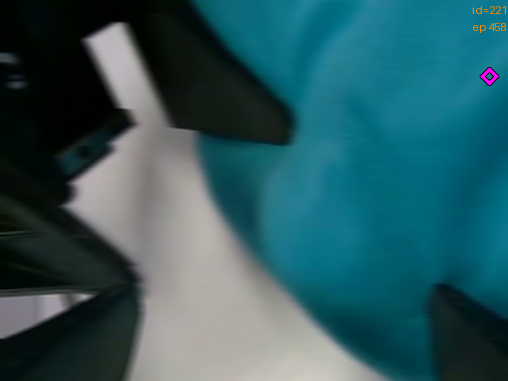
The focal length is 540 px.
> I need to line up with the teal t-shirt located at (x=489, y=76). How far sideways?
I'd say 4.7 cm right.
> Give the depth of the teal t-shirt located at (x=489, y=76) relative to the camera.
Roughly 12.2 cm.
